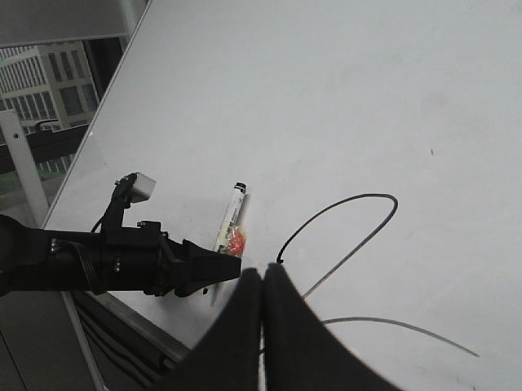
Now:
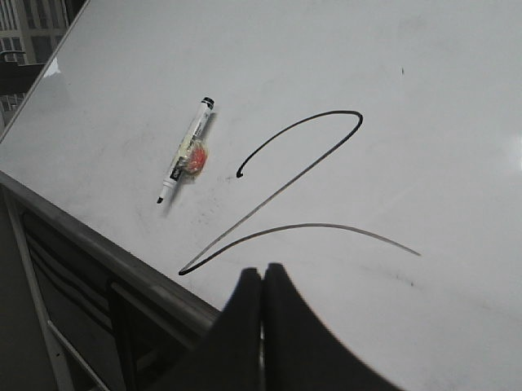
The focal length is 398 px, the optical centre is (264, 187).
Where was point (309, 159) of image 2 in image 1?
[348, 245]
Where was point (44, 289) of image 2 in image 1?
[98, 358]
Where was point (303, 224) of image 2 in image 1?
[352, 317]
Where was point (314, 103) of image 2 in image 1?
[345, 185]
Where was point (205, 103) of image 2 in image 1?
[238, 188]
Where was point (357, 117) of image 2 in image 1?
[392, 201]
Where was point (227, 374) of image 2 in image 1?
on the gripper
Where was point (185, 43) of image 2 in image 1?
[211, 122]
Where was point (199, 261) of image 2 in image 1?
hidden
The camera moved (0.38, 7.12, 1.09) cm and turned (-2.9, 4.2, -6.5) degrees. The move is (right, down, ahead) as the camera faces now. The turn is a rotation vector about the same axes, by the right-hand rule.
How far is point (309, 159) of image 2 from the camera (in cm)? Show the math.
Same point in image 1: (348, 245)
Lens distortion: small
Corrected for the turn = (348, 245) rotated by (2.9, -4.2, 6.5) degrees = (312, 231)
Disparity in y = 231 - 159 = 72 px
Pixels from centre = 231 - 187 = 44 px
Depth = (focal length * move down - pixels from centre * move ahead) / disparity = (398 * 7.12 - 44 * 1.09) / 72 = (2833.76 - 47.96) / 72 = 2785.8 / 72 = 38.7 cm
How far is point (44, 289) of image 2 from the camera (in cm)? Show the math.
Same point in image 1: (98, 358)
Lens distortion: small
Corrected for the turn = (98, 358) rotated by (2.9, -4.2, 6.5) degrees = (49, 319)
Disparity in y = 319 - 289 = 30 px
Pixels from centre = 319 - 187 = 132 px
Depth = (focal length * move down - pixels from centre * move ahead) / disparity = (398 * 7.12 - 132 * 1.09) / 30 = (2833.76 - 143.88) / 30 = 2689.88 / 30 = 89.7 cm
